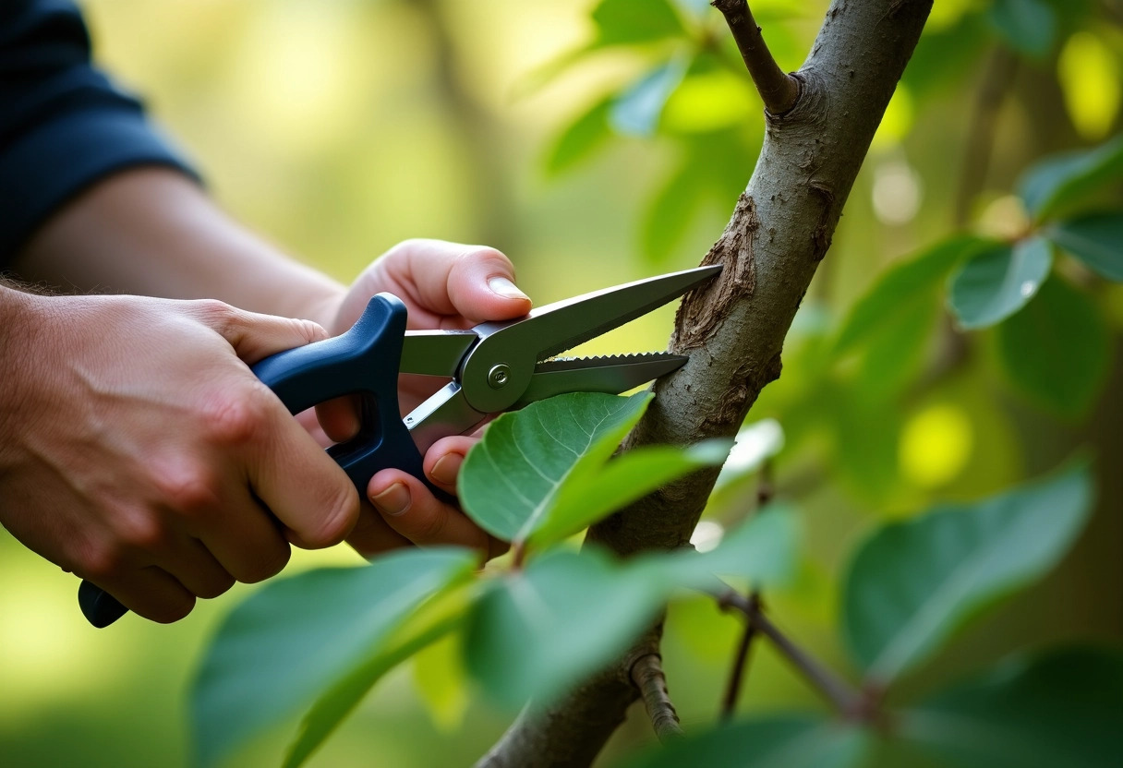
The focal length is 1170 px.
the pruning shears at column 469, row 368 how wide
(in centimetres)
6.2 centimetres
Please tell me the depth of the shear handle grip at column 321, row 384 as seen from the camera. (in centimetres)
34.5 centimetres
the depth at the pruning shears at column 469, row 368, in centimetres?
35.5 centimetres
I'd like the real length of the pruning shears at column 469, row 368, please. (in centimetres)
21.8 centimetres
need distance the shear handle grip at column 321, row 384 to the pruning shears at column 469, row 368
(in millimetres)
44 millimetres
